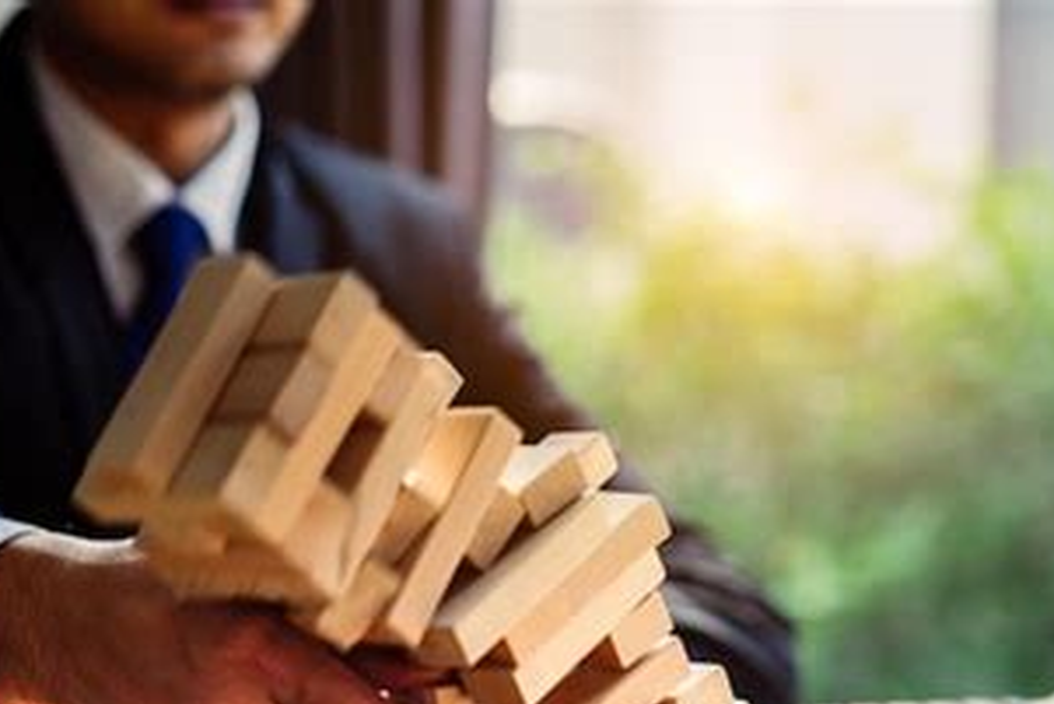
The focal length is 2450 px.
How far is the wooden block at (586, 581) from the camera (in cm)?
98.8
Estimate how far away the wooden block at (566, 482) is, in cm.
98.6
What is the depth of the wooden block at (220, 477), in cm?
83.0
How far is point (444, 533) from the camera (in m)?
0.921
